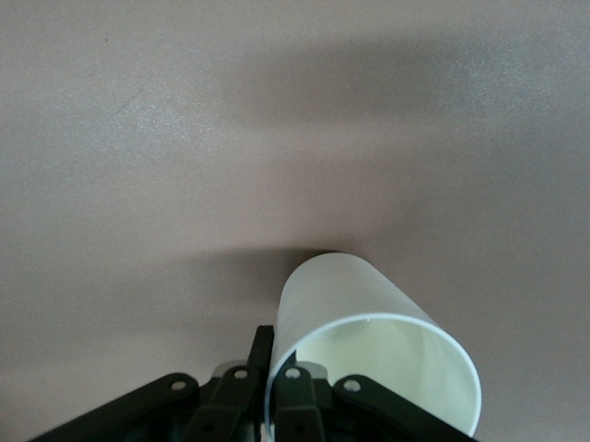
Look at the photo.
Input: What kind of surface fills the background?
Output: A plain, smooth greyish-beige surface
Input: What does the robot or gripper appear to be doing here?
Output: Gripping a cup by its rim
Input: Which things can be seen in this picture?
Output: A white cup and a black two-fingered gripper are in view.
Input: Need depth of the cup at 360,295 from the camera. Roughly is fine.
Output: 135 mm.
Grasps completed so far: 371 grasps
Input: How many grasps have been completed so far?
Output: 371 grasps
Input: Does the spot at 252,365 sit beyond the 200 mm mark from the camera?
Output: No.
